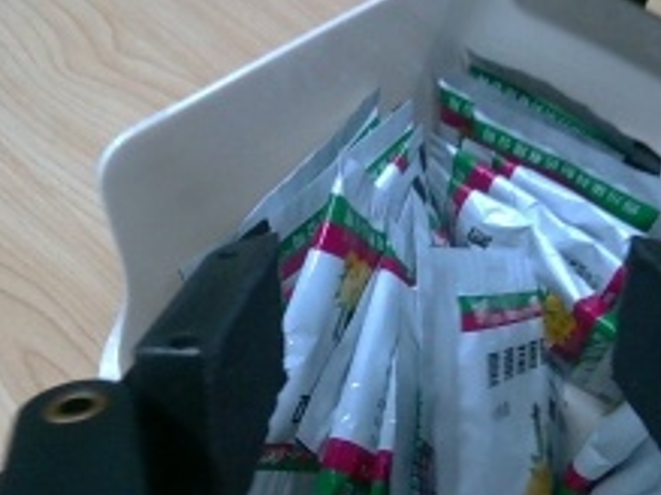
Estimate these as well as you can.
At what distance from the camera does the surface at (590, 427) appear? 174 mm
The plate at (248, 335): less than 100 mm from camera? Not in view
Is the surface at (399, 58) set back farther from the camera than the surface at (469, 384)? Yes
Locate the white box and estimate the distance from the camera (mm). (203, 149), 149 mm
